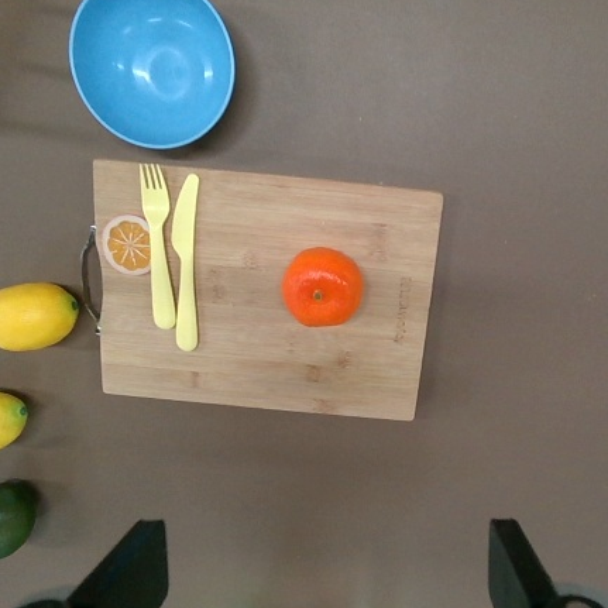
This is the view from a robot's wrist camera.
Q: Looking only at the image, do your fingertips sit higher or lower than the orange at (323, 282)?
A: lower
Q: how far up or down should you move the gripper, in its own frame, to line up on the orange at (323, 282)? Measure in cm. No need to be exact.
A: 7 centimetres up
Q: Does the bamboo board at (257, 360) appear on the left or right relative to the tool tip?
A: left
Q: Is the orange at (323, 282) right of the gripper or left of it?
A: left
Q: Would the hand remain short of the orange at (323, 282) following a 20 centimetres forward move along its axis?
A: yes
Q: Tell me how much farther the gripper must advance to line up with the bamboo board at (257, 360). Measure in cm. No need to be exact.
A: 40 centimetres
